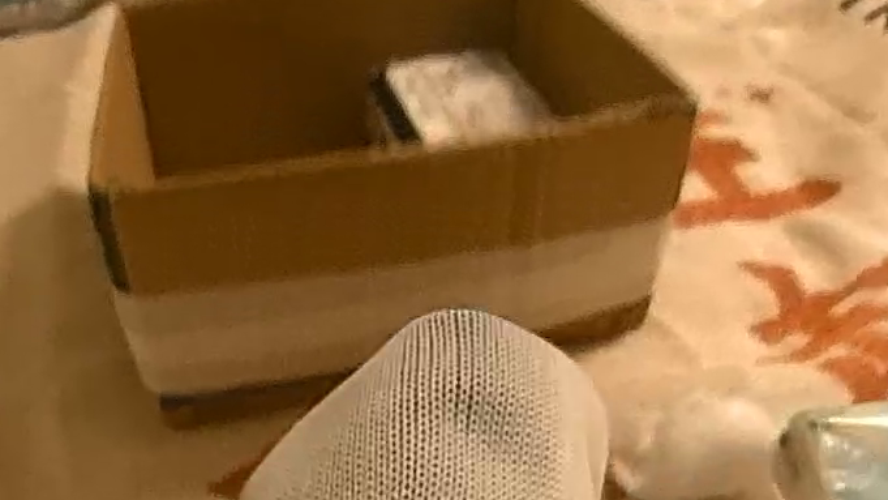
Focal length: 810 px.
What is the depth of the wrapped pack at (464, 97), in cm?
39.8
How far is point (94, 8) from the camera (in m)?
0.583
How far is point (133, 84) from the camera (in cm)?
36.3
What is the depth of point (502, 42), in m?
0.415
